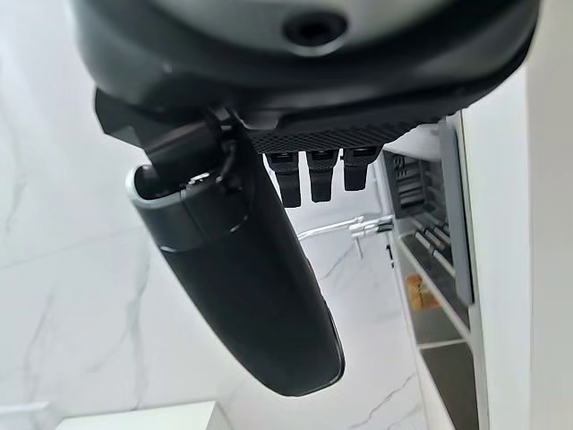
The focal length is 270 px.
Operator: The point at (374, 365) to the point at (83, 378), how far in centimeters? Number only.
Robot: 102.8
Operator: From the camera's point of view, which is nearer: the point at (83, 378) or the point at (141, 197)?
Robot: point at (141, 197)
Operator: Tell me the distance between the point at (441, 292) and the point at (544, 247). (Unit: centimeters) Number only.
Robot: 22.2
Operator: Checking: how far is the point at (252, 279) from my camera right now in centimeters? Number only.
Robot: 7.0
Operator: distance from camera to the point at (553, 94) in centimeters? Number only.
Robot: 15.2
